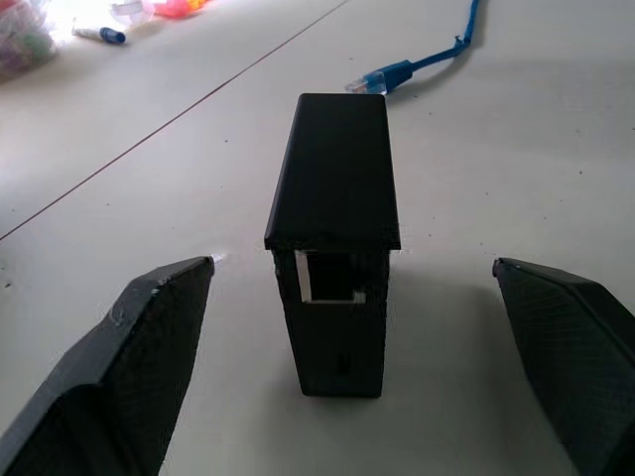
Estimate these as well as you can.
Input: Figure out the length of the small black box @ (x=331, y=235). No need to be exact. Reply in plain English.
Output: The estimate for the length of the small black box @ (x=331, y=235) is 0.08 m.
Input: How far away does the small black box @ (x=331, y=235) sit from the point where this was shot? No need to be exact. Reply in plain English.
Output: From where the picture was taken, the small black box @ (x=331, y=235) is about 0.07 m away.
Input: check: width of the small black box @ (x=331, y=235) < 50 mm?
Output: yes
